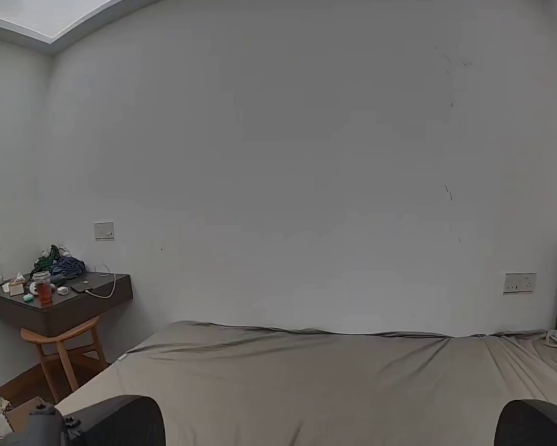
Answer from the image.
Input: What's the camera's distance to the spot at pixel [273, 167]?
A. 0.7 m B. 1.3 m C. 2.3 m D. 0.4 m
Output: B
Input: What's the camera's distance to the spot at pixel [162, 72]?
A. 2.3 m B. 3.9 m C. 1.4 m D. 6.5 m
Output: C
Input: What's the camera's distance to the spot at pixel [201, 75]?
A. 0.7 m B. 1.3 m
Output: B
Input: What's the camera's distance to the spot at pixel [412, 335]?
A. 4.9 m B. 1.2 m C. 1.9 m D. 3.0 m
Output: B
